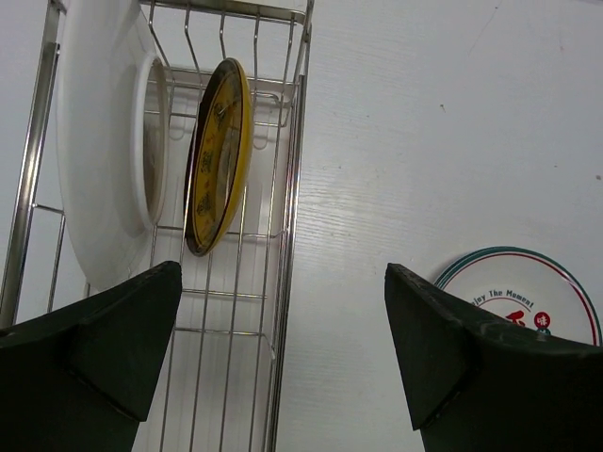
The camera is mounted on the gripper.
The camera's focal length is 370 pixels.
is the rack seen at (219, 388) right of my fingertips? Yes or no?
Answer:
No
what side of the white plate seen at (515, 282) is the gripper on, horizontally speaking, in this image?
Answer:
left
Quick check: if the gripper pushes 20cm straight ahead, do the fingertips stop short of the white plate seen at (515, 282)? Yes or no?
Answer:
No
If the white plate seen at (515, 282) were slid to the rack seen at (219, 388), which way would it move in the image, down or up?
Answer:
down
